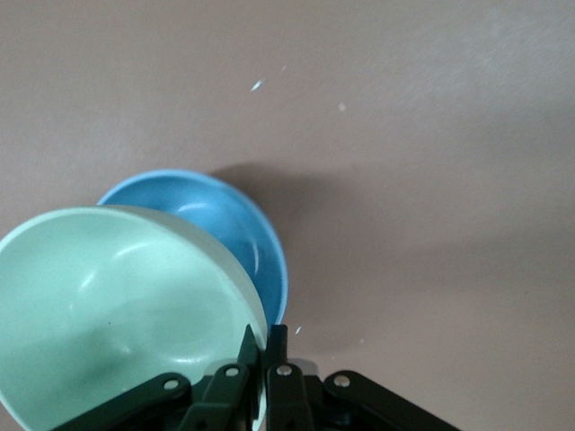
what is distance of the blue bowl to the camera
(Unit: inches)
9.8 inches
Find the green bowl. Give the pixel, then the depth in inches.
(109, 306), 7.3 inches
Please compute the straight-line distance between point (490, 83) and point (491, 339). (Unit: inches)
7.0 inches
